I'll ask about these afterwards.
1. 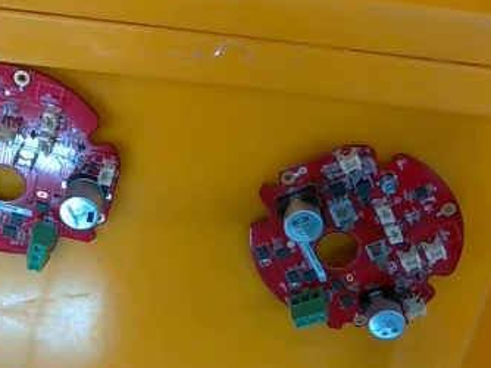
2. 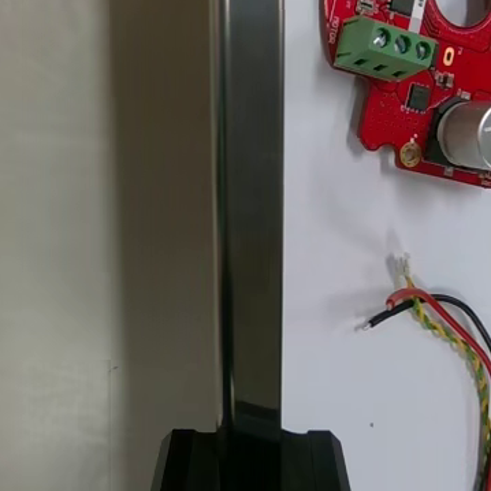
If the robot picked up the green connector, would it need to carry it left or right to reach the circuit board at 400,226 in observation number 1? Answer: right
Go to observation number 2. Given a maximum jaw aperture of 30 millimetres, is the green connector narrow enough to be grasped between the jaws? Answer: yep
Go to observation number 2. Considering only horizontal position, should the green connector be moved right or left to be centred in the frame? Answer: left
